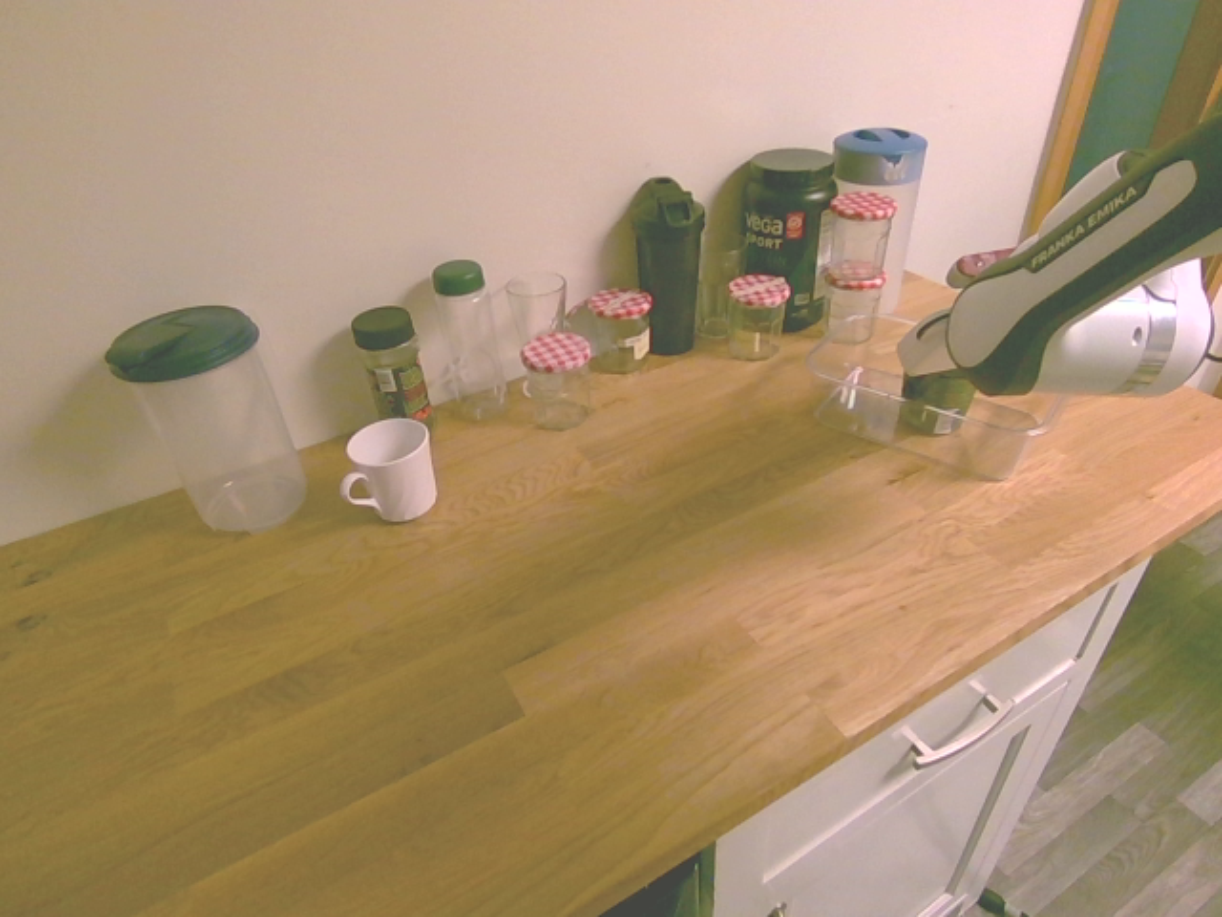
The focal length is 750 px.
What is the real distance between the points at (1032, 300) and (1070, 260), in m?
0.036
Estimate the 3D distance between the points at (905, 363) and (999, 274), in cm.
19.7
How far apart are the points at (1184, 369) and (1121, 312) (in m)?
0.069
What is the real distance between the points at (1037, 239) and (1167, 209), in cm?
21.1
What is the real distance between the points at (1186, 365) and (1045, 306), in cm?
13.2
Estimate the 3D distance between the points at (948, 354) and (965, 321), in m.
0.155
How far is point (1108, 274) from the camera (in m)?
0.454
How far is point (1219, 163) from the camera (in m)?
0.391
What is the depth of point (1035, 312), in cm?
50.6
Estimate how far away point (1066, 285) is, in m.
0.483
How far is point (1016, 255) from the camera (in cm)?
65.2
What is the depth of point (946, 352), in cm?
70.6
